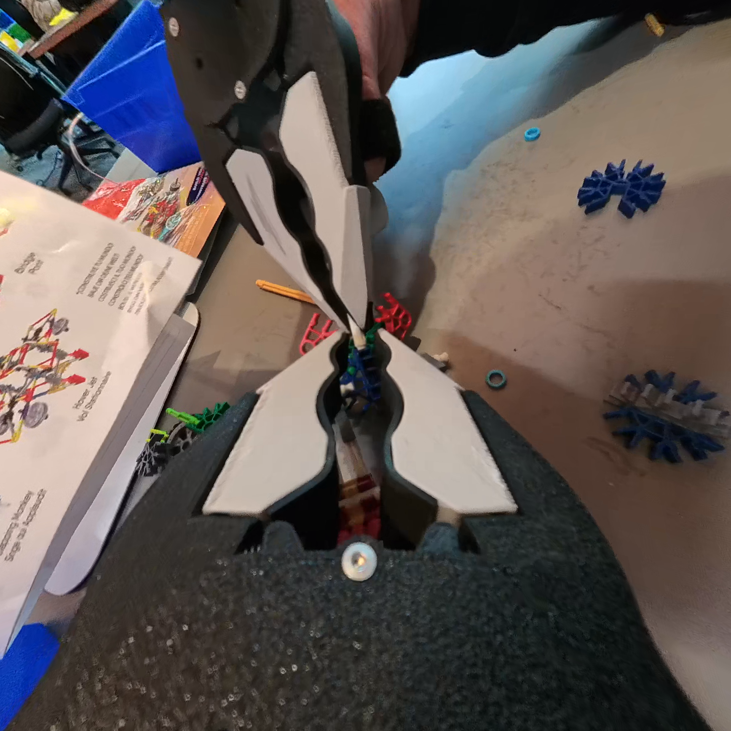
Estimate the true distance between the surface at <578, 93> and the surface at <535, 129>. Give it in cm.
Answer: 4.2 cm
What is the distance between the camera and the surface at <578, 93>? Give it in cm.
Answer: 21.3 cm
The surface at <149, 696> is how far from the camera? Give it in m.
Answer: 0.038 m
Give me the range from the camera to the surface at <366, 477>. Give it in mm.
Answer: 143 mm
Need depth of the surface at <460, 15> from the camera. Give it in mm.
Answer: 172 mm
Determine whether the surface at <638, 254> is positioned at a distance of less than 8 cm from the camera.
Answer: No
